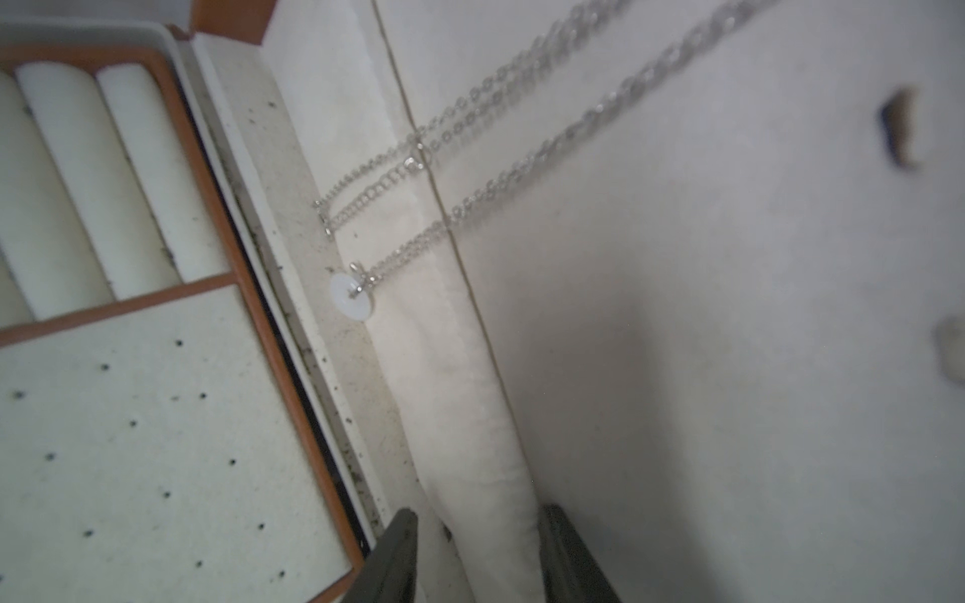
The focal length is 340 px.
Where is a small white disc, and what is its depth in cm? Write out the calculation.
Position in the image: (352, 297)
Endpoints: (334, 274), (365, 319)
Size in pixels = √((365 − 334)² + (319 − 274)²) = 55 px
True size ≈ 1.7 cm
Depth = focal length × true size / size in pixels = 340 × 1.7 / 55 = 10.5 cm
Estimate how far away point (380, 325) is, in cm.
10.9
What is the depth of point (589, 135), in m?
0.06
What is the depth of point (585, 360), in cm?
7.5
